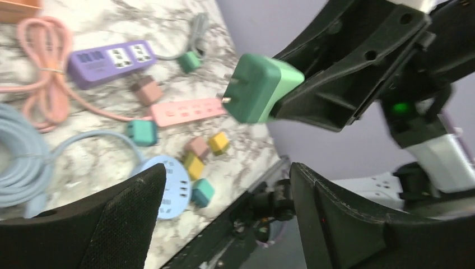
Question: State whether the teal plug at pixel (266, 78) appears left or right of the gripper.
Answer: Right

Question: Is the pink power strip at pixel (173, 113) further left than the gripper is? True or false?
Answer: True

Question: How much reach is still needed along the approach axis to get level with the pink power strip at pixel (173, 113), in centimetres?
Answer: ~26.1 cm

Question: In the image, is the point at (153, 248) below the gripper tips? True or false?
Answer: True

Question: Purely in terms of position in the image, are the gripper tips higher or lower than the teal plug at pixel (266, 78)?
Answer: Lower

